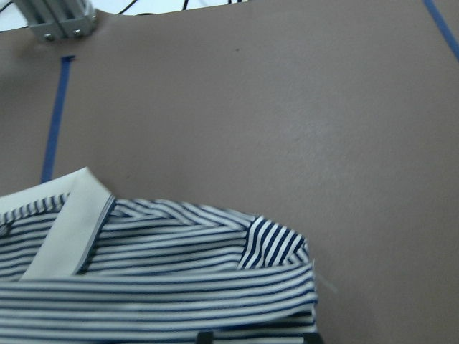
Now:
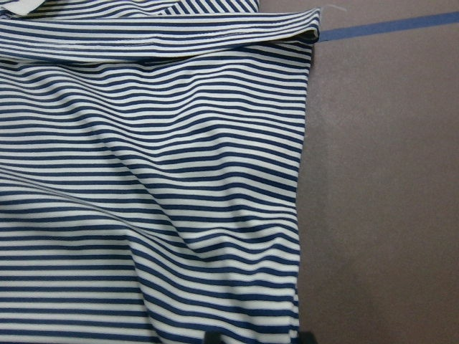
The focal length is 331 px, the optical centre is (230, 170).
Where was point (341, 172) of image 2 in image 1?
out of view
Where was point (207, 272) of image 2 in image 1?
out of view
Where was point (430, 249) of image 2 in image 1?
out of view
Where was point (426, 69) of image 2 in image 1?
out of view
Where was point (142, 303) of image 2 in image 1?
out of view
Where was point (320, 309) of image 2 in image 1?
out of view
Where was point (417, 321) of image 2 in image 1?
out of view
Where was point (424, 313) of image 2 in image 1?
out of view
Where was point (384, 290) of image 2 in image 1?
out of view
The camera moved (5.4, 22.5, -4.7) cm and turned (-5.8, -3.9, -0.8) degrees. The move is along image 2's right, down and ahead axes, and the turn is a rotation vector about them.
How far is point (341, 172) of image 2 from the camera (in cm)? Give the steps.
In image 1: out of view, so can't triangulate
Estimated depth ≈ 20.5 cm
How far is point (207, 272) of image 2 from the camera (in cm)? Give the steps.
In image 1: out of view, so can't triangulate
Estimated depth ≈ 18.1 cm
